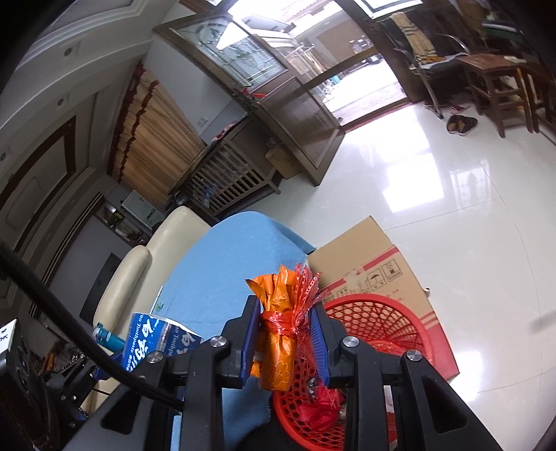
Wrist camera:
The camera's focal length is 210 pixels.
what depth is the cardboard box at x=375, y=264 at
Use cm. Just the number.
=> 46.7
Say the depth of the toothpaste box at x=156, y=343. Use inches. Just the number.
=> 5.6
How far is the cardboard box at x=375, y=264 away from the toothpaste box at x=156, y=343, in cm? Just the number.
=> 46.2
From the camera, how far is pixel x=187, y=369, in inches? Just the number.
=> 2.6
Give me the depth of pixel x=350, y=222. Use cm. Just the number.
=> 127.0
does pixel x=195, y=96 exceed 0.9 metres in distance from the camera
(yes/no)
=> Yes.
